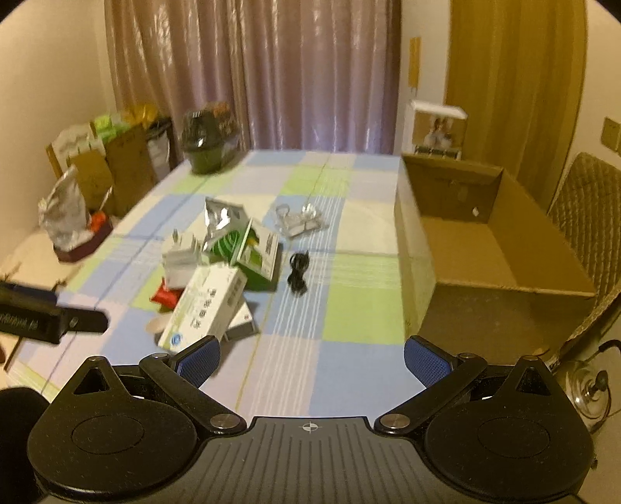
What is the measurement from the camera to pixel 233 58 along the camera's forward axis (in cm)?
125.7

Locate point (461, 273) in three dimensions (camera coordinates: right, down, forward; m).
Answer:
(0.244, 0.008, 0.423)

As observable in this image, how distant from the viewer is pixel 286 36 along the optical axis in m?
1.207

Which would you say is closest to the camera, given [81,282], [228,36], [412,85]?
[81,282]

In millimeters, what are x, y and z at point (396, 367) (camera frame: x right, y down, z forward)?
(99, 114, 311)

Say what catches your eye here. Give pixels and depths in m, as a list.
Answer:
- open cardboard box [504,287]: 0.217 m

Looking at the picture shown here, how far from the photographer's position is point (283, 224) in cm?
50.1

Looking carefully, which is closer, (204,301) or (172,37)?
(204,301)

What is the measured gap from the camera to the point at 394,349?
33.0cm

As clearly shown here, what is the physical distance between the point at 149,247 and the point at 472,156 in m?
0.901

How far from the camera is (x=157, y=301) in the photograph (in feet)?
1.214

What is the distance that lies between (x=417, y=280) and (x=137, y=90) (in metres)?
2.132

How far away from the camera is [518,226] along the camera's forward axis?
397 mm

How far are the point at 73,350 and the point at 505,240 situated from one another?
2.444ft

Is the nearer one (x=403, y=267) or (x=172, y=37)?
(x=403, y=267)

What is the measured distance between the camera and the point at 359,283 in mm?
418

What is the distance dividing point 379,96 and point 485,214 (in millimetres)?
1198

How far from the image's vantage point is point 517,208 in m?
0.397
